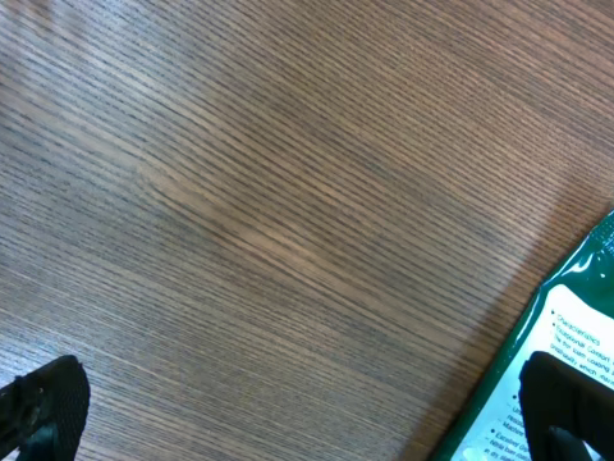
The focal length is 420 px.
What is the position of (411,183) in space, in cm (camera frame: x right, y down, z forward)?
(3.9, -1.7, 15.5)

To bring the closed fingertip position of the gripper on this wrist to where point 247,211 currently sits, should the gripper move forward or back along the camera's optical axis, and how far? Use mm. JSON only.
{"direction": "forward", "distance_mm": 55}

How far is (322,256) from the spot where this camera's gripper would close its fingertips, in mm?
65

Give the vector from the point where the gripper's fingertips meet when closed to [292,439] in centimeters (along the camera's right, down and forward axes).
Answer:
(-0.4, 4.8, 6.7)

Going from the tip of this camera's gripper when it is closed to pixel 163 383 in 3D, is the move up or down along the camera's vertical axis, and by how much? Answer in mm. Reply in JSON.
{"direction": "down", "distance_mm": 23}

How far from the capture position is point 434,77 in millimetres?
151

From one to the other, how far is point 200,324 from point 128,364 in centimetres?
3.0

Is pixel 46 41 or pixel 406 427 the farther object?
pixel 406 427

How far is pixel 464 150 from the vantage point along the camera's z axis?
156mm

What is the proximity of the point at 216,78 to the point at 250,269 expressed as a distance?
0.07m

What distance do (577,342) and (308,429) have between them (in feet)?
0.38

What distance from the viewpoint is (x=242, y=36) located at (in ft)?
0.47

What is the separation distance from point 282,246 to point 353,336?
4.4cm

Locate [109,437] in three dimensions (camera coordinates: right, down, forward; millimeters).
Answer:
(-75, 78, 155)

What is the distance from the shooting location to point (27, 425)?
0.240 ft

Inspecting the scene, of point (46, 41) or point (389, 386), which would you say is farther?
point (389, 386)

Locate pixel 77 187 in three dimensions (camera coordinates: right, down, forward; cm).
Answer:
(-8.0, -1.5, 14.3)

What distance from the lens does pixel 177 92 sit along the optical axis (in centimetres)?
14.3

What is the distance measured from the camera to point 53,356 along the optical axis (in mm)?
149

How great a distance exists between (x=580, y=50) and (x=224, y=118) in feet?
0.45

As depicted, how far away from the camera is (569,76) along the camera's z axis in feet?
0.51

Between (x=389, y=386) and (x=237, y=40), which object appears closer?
(x=237, y=40)

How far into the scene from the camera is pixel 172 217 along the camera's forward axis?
0.484 feet

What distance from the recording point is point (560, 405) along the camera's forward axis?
0.08m

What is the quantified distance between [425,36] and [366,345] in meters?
0.12
